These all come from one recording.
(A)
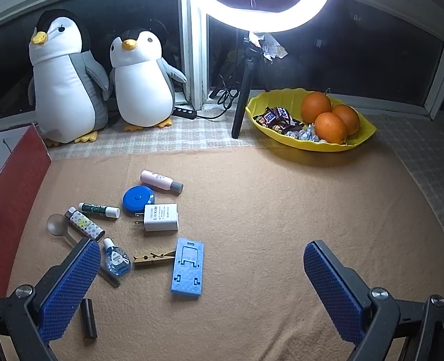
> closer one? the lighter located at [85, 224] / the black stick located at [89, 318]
The black stick
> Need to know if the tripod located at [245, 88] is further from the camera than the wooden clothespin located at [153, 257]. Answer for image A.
Yes
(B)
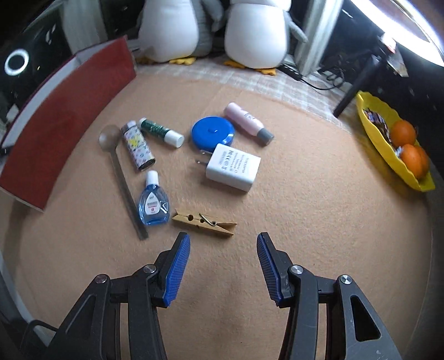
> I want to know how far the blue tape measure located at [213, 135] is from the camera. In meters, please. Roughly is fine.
0.19 meters
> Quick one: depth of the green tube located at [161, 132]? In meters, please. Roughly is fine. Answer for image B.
0.19 meters
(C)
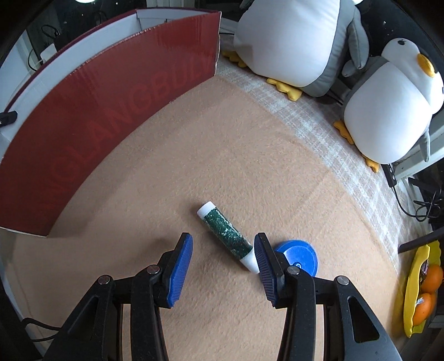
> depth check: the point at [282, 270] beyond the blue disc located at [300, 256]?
No
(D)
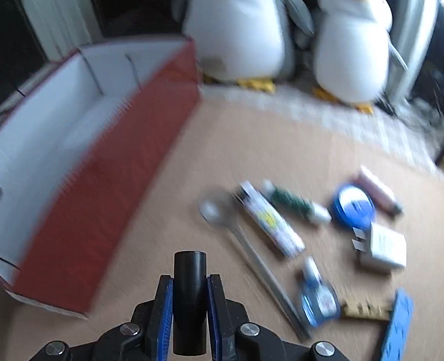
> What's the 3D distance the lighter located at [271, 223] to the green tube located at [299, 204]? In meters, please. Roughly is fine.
0.04 meters
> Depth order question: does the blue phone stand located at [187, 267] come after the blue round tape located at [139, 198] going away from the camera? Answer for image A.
No
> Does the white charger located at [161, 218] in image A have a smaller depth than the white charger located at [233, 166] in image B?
No
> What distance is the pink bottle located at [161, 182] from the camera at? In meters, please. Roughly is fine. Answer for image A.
0.38 meters
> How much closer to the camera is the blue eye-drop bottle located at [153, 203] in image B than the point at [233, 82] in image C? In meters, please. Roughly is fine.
0.05 meters
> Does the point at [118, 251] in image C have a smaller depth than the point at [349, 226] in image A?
Yes
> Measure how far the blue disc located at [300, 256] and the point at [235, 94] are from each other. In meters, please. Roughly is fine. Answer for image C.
0.20 meters
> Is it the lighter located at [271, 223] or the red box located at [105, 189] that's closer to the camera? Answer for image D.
The red box
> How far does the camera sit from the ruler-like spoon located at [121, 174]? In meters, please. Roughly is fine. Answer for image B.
0.18 meters
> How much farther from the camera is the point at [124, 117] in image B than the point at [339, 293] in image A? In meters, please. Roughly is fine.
0.14 meters
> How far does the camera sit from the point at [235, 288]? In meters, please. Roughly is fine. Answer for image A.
0.29 meters
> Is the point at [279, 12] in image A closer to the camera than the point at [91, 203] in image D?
No
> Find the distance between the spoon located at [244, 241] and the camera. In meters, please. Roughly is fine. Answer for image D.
0.22 meters
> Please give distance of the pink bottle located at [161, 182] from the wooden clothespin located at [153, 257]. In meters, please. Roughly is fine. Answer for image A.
0.13 meters
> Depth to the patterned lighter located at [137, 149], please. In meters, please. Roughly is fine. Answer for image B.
0.18 meters
